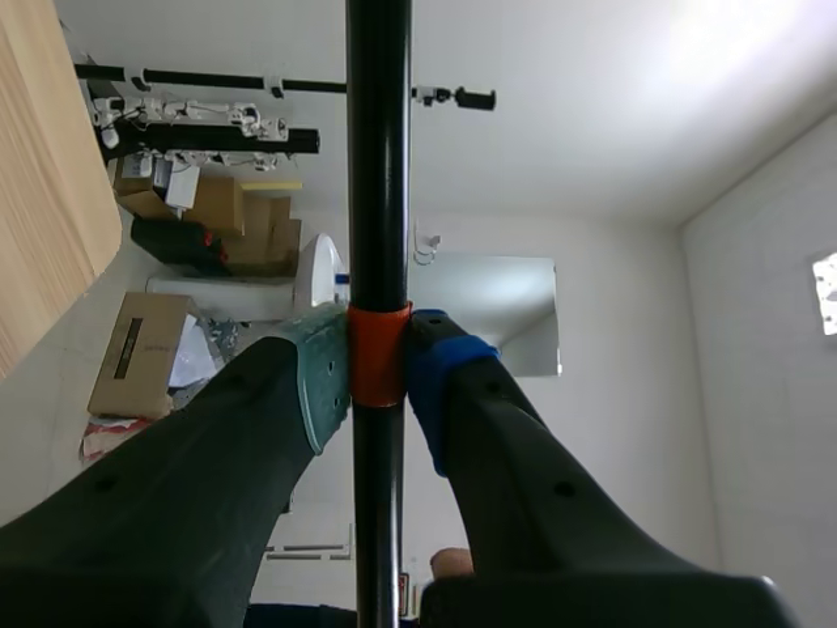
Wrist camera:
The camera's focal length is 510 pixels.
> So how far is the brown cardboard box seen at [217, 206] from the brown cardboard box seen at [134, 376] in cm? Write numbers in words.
Seventy-two centimetres.
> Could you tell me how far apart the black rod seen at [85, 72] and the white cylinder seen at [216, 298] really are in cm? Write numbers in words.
One hundred thirty-one centimetres.
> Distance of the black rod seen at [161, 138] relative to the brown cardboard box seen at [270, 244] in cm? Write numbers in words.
Sixty-eight centimetres.
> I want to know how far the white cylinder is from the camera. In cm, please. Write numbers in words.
Two hundred twelve centimetres.
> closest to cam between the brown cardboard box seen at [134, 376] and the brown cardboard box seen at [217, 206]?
The brown cardboard box seen at [134, 376].
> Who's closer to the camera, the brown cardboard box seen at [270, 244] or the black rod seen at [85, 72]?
The black rod.
